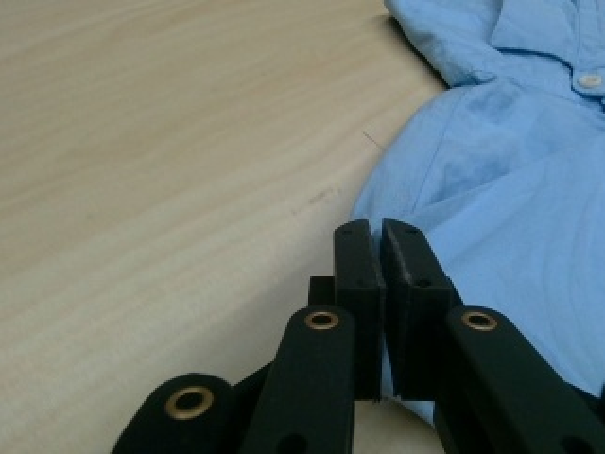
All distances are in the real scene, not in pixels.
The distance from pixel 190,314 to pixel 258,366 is 29 millimetres.
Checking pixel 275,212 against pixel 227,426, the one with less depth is pixel 227,426.
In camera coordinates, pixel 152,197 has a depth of 165 millimetres.
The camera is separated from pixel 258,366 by 132 millimetres.
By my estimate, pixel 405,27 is 239 millimetres from the camera.
